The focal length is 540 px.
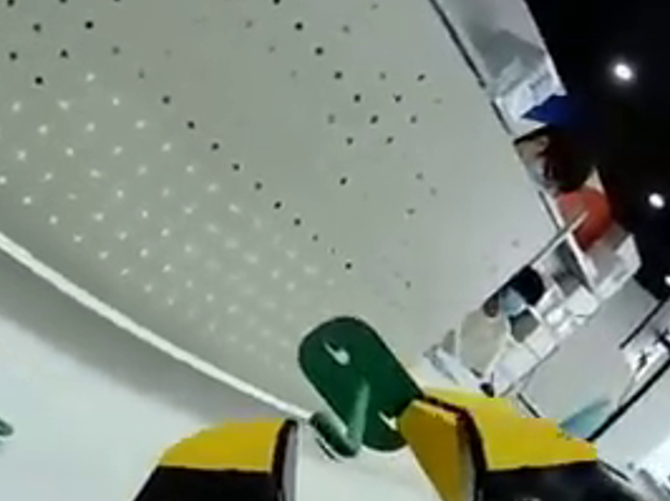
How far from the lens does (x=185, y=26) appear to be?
1.054ft

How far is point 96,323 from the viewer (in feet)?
1.36

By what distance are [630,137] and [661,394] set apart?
9.348 feet

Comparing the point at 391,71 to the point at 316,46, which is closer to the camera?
the point at 316,46

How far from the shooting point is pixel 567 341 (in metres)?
5.00

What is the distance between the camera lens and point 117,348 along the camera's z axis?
417 millimetres

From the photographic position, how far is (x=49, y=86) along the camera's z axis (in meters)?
0.31

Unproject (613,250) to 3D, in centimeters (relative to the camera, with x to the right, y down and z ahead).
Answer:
(266.9, 7.2, 465.1)

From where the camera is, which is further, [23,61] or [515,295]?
[515,295]

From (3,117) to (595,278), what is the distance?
5046 mm

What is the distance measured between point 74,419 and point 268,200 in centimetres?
22.7

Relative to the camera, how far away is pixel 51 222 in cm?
36.9

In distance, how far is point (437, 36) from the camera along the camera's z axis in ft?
1.28

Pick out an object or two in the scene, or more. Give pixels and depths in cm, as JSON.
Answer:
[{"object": "white perforated mounting plate", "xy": [154, 6], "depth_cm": 30.6}, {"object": "green hook", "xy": [356, 376], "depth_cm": 14.7}]

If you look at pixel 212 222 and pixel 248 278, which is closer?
pixel 212 222

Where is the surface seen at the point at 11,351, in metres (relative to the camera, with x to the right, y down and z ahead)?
(-0.215, 0.074, 0.304)

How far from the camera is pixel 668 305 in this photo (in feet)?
5.82

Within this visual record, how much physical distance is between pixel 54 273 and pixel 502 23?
11.228 feet
